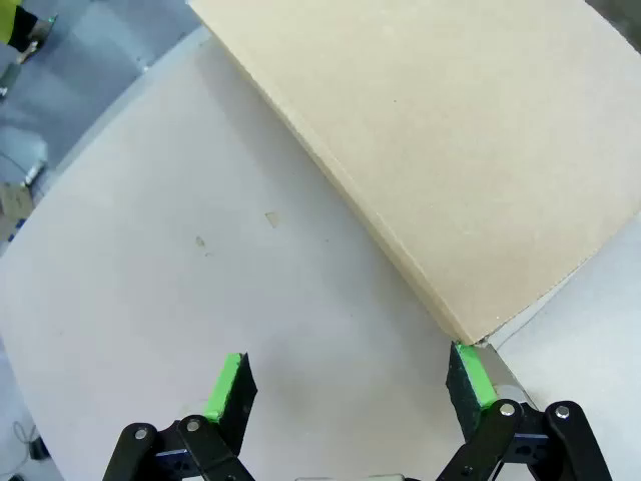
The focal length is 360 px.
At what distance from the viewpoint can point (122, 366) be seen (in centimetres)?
23.8

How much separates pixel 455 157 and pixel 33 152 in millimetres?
1727

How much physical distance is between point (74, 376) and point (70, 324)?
0.04 m

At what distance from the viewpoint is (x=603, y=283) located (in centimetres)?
22.7

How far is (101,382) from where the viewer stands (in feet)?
0.78

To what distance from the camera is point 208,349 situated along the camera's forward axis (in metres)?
0.24

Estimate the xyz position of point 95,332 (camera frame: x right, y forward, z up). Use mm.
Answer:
(-169, 244, -65)

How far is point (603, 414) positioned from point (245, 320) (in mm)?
304

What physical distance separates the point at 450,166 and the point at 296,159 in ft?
0.47

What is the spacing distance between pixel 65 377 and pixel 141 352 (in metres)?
0.09

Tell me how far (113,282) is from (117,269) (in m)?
0.01

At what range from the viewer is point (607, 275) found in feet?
0.75

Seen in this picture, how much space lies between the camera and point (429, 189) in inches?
5.20

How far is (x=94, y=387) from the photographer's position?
237 millimetres

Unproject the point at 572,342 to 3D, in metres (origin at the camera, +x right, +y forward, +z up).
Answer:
(0.200, 0.223, -0.072)

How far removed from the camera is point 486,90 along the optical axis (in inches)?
5.23

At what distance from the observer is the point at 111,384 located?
0.24 metres

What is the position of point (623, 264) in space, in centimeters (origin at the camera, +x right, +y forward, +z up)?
(26.4, 22.8, -1.3)
